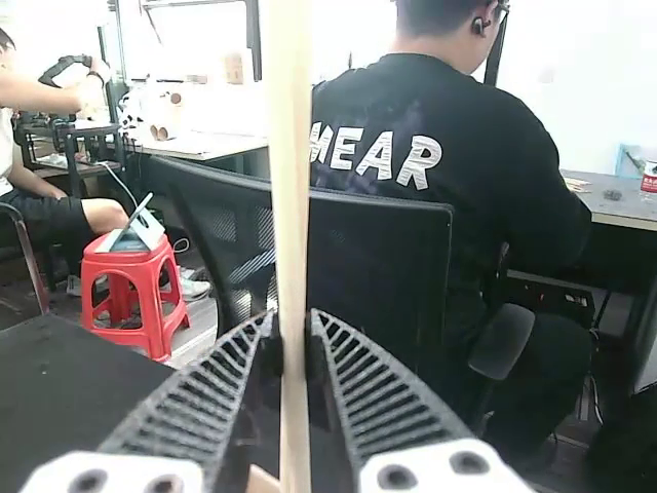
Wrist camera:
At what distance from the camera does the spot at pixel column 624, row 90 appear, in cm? 156.5
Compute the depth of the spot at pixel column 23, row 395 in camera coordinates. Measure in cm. 50.5
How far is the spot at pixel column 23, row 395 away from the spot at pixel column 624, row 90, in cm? 183.1
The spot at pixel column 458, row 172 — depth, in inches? 22.8
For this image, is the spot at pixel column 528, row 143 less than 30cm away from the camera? No
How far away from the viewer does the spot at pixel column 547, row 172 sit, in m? 0.597
